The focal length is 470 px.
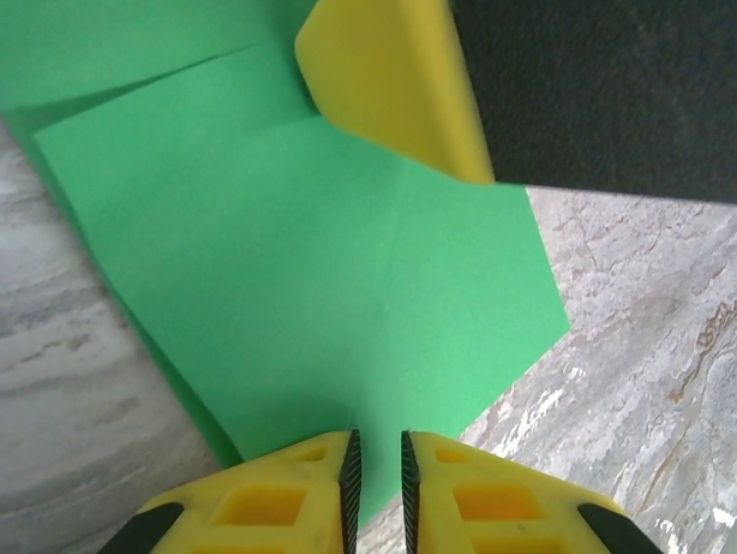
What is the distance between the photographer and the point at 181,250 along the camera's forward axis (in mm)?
77

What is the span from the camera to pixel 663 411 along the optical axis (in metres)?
0.162

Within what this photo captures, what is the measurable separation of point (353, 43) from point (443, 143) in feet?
0.064

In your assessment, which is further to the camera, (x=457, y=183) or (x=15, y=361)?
(x=457, y=183)

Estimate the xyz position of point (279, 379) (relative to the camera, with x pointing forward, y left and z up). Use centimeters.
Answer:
(8.7, 1.6, -1.9)

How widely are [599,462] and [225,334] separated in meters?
0.123

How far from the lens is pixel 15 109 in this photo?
0.215 feet

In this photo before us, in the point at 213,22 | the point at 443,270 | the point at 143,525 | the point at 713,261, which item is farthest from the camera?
the point at 713,261

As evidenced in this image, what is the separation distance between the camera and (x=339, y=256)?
0.092m

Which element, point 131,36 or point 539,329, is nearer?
point 131,36

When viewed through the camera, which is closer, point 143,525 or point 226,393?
point 143,525

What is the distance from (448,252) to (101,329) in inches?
2.75

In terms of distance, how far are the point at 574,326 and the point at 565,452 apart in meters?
0.036

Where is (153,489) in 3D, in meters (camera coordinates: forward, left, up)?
(0.076, 0.035, -0.035)

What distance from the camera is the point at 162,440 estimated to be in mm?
77

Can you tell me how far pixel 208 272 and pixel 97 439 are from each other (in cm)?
3.1

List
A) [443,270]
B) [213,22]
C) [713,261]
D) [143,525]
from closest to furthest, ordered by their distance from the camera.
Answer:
[143,525] < [213,22] < [443,270] < [713,261]

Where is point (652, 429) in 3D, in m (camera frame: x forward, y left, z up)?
(0.159, -0.097, -0.052)

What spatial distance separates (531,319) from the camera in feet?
0.405

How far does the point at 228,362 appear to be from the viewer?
82 millimetres

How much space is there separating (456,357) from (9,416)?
0.083 meters

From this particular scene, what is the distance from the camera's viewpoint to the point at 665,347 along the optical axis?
162mm

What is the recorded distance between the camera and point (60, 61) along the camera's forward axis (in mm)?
68
